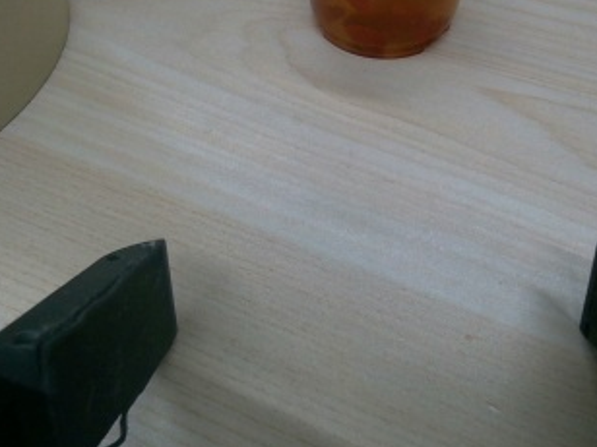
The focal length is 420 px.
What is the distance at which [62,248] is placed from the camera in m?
0.112

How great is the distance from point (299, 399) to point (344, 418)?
1.0 cm

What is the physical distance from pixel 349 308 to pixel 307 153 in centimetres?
4.6

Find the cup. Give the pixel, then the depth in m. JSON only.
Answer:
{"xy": [384, 18], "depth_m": 0.123}

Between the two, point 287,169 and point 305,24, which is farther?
point 305,24

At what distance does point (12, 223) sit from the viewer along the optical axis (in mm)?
117

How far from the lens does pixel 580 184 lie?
0.108 meters

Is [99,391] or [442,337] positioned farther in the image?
[442,337]

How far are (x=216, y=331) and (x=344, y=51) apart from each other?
97 millimetres

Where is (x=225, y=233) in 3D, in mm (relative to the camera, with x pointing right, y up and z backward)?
(-18, -3, -110)

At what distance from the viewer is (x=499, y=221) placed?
10.5 cm

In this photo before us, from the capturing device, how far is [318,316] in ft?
0.320

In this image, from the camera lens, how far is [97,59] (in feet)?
0.474

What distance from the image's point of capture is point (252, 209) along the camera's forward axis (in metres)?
0.112

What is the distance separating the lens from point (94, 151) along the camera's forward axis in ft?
0.413

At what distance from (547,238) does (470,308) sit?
0.029m

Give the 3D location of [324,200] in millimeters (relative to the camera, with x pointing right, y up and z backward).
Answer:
(7, 6, -112)

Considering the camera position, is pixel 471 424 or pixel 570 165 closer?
pixel 471 424
